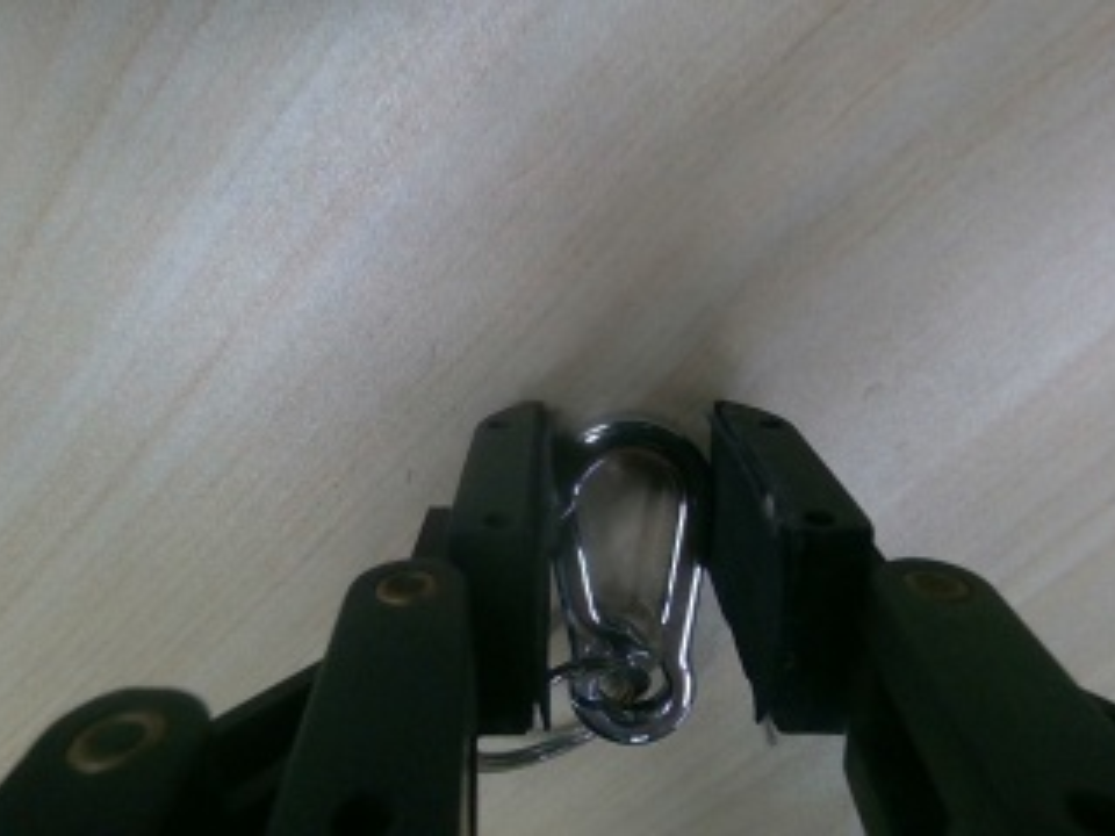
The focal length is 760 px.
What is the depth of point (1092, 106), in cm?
9.4
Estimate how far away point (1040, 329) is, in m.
0.103
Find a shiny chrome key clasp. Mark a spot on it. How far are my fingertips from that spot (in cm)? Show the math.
Where the fingertips would meet: pixel (622, 468), depth ≈ 11.4 cm
Shiny chrome key clasp: pixel (632, 684), depth ≈ 9.3 cm
Ahead = object depth - fingertip depth = 9.3 - 11.4 = -2.1 cm
Right of the fingertips ≈ 0.0 cm
Down from the fingertips ≈ 2.5 cm
Straight-line distance = √(ahead² + right² + down²) = √((-2.1)² + 0.0² + 2.5²) = 3.3 cm
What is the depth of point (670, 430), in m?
0.098
